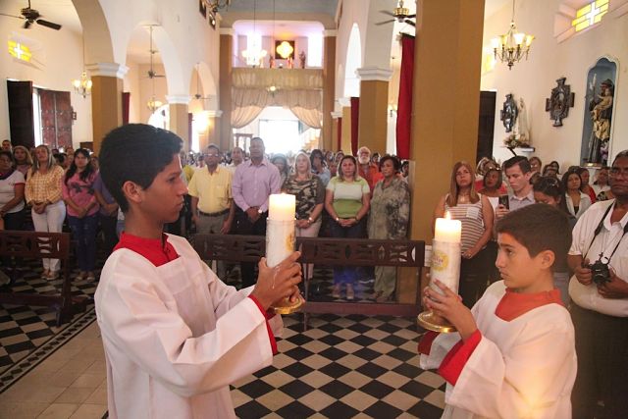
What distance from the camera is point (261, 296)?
4.23 ft

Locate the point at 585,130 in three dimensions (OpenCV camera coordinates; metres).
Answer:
(4.64, -1.36, 8.23)

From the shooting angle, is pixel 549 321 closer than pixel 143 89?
Yes

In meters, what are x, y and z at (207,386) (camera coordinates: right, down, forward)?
(-0.27, 0.45, 1.22)

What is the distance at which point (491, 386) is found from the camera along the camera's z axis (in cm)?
136

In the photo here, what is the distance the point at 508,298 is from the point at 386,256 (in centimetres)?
283

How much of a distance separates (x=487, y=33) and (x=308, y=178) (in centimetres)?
1034

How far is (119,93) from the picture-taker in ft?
26.9

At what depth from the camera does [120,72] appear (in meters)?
8.23

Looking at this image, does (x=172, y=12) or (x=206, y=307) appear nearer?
(x=206, y=307)

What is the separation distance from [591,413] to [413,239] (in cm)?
232

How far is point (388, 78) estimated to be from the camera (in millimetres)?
8508

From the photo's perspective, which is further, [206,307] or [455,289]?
[206,307]

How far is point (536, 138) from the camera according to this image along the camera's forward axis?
10266mm

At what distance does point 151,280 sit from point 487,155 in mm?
12065

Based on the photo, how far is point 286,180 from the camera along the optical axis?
558 centimetres

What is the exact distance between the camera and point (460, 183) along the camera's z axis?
418 centimetres

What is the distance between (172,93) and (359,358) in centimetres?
1136

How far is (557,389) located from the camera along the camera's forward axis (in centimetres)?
143

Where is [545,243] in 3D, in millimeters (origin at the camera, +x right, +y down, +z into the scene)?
(740, 110, 1544)

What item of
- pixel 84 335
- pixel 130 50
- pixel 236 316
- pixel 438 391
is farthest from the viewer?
pixel 130 50

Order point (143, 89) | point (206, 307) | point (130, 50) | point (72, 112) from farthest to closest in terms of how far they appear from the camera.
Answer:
point (143, 89) → point (130, 50) → point (72, 112) → point (206, 307)

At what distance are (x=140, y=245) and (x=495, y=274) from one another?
3679mm
